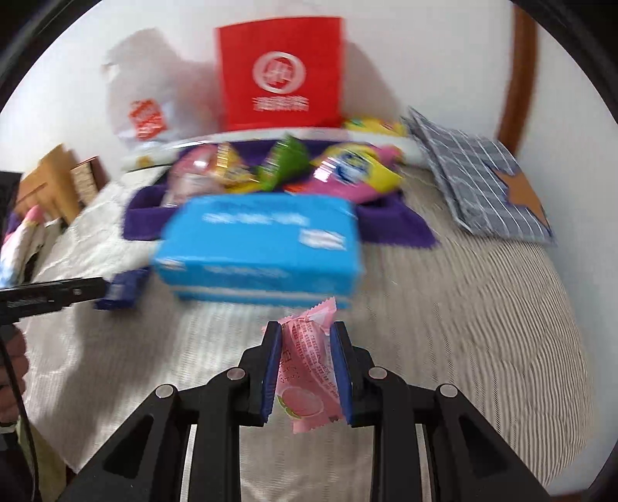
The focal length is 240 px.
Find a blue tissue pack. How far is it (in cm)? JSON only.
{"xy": [258, 239], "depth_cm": 16.2}
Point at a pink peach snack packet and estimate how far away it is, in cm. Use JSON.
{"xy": [309, 377], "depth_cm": 10.7}
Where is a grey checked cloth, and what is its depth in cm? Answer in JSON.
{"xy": [479, 185], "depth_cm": 29.3}
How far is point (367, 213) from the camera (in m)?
0.22
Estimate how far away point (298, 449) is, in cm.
12.2
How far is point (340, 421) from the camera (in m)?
0.14
